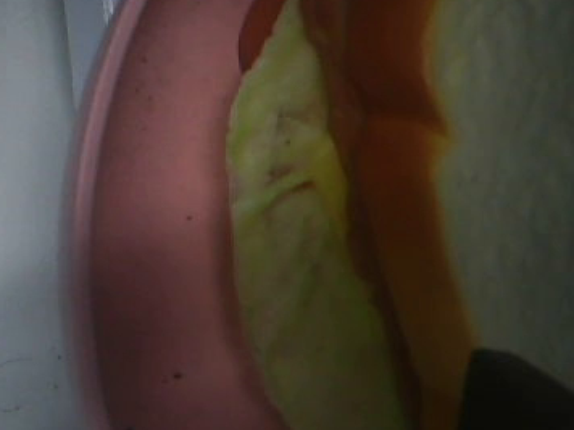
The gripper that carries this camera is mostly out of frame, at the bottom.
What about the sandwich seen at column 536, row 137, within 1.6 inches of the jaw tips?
no
